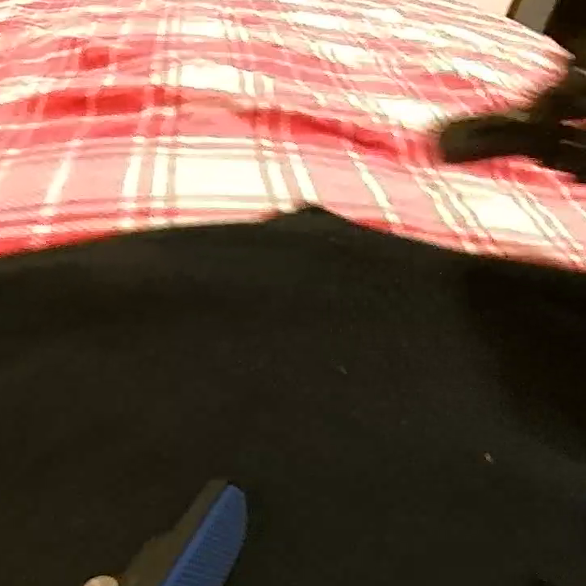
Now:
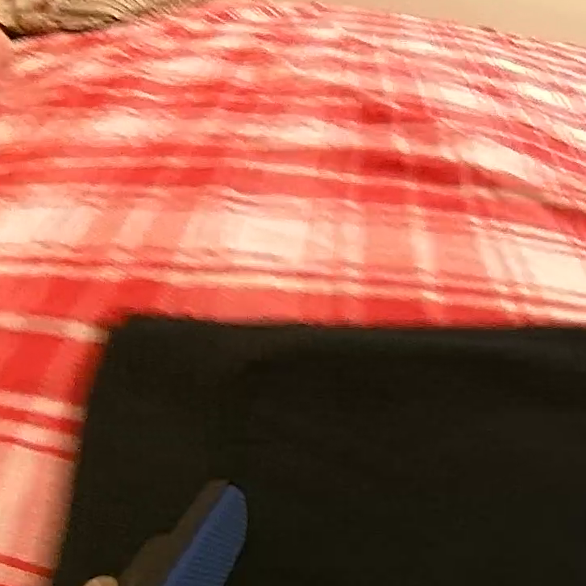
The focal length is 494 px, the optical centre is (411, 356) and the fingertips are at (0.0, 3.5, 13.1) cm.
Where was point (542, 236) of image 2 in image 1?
[221, 144]
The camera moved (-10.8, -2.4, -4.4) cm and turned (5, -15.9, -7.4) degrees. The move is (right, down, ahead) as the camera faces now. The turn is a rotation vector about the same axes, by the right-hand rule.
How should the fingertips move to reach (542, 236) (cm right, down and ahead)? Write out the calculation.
In image 1: (221, 144)
Lens distortion: too large to triangulate
Estimated depth: about 31.4 cm
Right of the camera: about 8.8 cm
Down from the camera: about -8.0 cm
From the fingertips = (right, down, depth) - fingertips = (8.8, -8.0, 31.4) - (0.0, 3.5, 13.1) = (8.8, -11.5, 18.3) cm
Between the fingers? no
